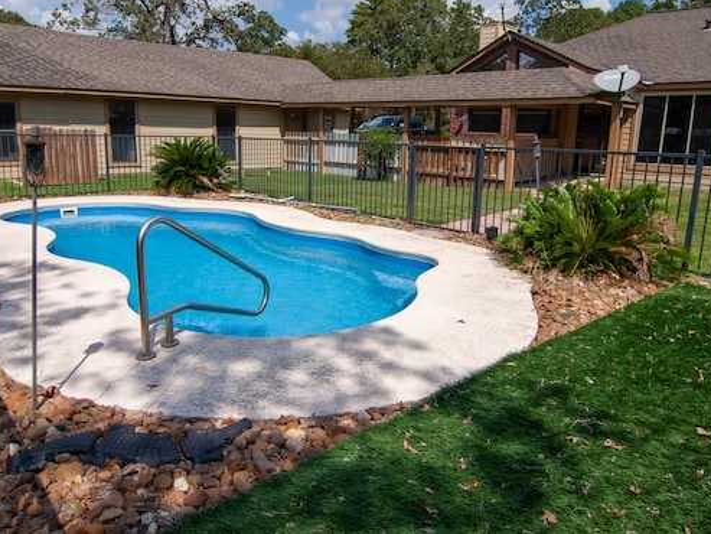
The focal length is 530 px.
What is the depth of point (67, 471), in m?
2.618
